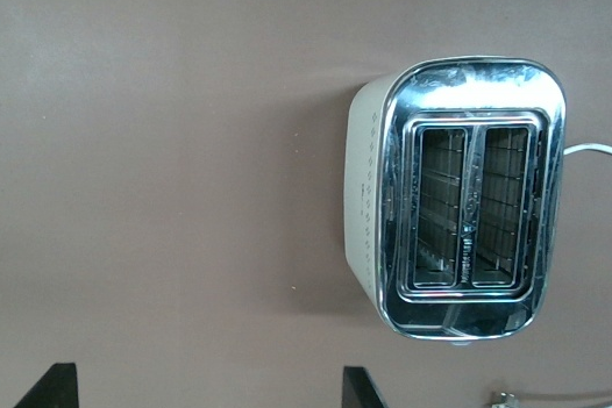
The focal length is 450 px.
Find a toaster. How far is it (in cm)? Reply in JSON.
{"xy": [454, 158], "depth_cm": 39.3}
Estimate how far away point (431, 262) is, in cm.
42.3
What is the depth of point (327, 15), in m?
0.53
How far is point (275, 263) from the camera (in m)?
0.59
